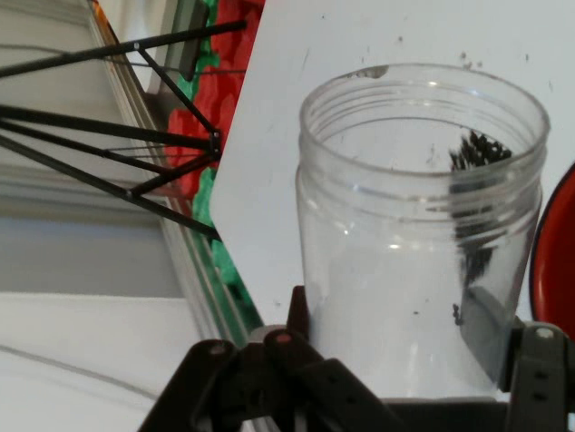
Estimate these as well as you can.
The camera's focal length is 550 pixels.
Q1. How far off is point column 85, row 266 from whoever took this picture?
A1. 98.6 cm

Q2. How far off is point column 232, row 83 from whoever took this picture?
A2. 103.7 cm

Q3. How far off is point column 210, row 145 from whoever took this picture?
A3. 98.5 cm

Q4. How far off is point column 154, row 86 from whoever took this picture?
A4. 131.1 cm

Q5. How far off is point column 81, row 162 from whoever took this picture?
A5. 127.1 cm

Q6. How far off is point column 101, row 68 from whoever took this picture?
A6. 204.4 cm

